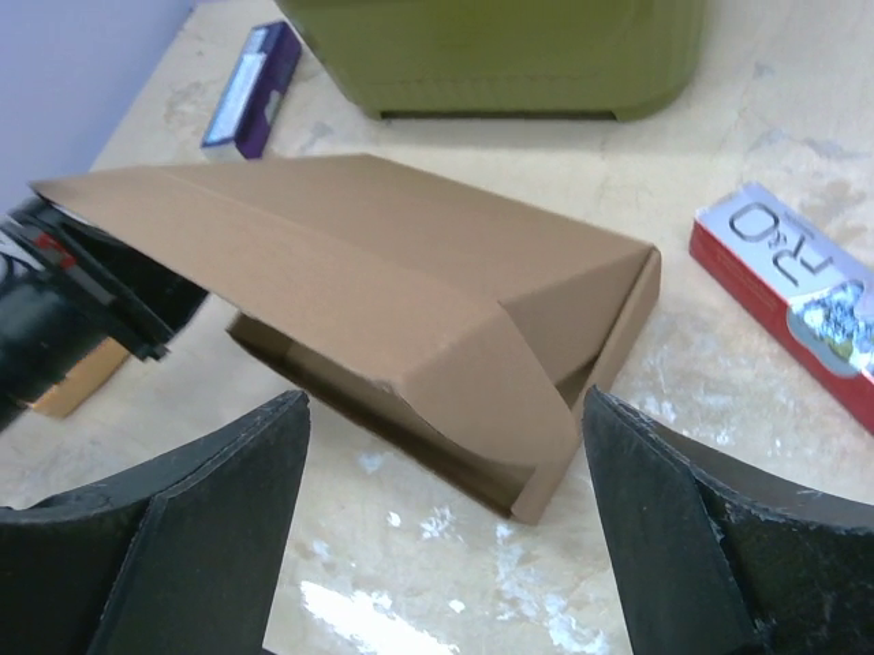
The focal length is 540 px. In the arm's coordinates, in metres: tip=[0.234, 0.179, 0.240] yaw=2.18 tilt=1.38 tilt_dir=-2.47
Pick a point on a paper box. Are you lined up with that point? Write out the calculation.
Paper box: at (451, 313)
Where the gripper would land, going straight down: (565, 525)
Error right in the picture ≈ -0.004 m
Error up in the picture ≈ 0.039 m
Picture right, in the arm's axes = (cos(yaw), sin(yaw)) = (cos(2.18), sin(2.18)) = (-0.572, 0.820)
Picture up, in the arm's axes = (-sin(yaw), cos(yaw)) = (-0.820, -0.572)
Move = error right · picture right + error up · picture up = -0.004 · (-0.572, 0.820) + 0.039 · (-0.820, -0.572) = (-0.030, -0.026) m
Goal = tip + move = (0.234, 0.179) + (-0.030, -0.026) = (0.204, 0.153) m
Length of the move = √((-0.030)² + (-0.026)²) = 0.040 m
Lined up (within 0.02 m)? 0.040 ≥ 0.02, so no
